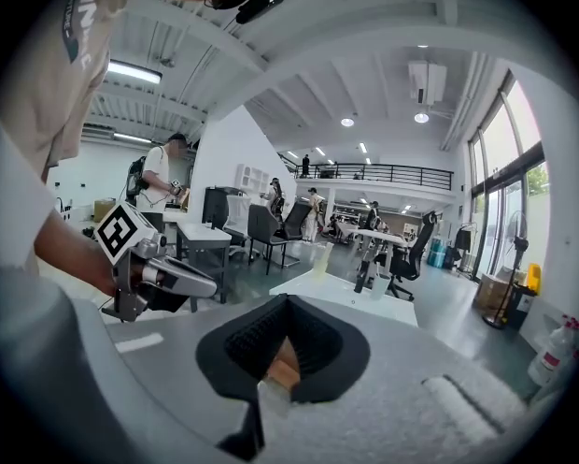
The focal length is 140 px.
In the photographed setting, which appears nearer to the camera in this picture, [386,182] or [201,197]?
[201,197]

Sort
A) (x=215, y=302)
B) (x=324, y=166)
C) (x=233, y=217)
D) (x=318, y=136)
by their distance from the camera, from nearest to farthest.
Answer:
(x=215, y=302), (x=233, y=217), (x=318, y=136), (x=324, y=166)

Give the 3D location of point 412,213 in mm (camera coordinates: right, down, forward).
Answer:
(4874, -691, 4584)

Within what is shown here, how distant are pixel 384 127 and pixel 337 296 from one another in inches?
235.41

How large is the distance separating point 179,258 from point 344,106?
575.1cm

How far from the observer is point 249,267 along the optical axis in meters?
1.80

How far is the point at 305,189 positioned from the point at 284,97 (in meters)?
3.57

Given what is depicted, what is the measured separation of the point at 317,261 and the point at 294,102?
5137 millimetres

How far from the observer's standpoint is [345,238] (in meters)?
4.32

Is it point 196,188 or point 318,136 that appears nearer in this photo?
point 196,188

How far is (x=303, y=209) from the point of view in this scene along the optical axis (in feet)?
6.37

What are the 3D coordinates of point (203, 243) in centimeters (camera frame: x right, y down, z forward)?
(-71.3, 10.0, 105.9)

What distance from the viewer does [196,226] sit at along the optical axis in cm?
141.1

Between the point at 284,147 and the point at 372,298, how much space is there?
6130 millimetres

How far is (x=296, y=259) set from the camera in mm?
2349

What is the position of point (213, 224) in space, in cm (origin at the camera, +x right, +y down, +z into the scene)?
(-84.5, -8.5, 145.4)

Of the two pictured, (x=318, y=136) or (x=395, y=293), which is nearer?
(x=395, y=293)

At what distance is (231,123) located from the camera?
2560mm

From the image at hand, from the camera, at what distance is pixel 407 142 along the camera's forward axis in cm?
359.9

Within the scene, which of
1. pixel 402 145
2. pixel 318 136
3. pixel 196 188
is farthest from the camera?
pixel 318 136

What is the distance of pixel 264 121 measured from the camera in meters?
4.26

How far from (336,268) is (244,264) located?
1490mm

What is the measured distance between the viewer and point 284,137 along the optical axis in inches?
202.22
